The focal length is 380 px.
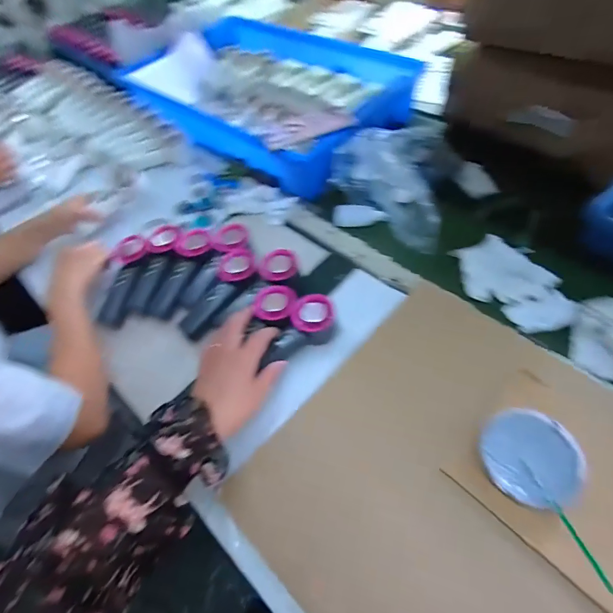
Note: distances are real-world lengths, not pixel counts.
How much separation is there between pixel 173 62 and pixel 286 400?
95.1 cm

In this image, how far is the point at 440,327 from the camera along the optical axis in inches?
22.05

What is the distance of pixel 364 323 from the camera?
55.2 cm

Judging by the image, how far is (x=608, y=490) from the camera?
401 mm

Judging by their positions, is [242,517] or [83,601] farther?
[242,517]

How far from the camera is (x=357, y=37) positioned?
105.9 centimetres

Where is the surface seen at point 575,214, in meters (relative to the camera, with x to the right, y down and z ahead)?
(0.470, -0.161, 0.655)

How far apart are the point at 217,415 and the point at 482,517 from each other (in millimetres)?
344

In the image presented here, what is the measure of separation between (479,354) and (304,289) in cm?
27.1

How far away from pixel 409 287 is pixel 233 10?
1.12 m

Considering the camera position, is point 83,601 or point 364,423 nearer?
point 83,601

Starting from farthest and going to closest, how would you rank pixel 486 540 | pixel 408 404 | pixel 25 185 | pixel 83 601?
1. pixel 25 185
2. pixel 408 404
3. pixel 486 540
4. pixel 83 601

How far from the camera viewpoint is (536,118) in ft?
2.17

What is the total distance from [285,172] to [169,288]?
31.7cm

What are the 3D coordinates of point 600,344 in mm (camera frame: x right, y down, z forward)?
(383, 50, 489)

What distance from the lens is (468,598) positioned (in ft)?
1.41

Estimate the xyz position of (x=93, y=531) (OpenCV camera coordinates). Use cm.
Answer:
(-18.6, 19.7, 32.7)

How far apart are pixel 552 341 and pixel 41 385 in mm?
665

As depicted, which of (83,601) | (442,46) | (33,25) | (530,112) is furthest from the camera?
(33,25)

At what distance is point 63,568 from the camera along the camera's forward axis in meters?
0.30

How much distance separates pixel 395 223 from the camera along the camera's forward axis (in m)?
0.66

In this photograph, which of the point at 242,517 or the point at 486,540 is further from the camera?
the point at 242,517

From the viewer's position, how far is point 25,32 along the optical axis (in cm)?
128.1
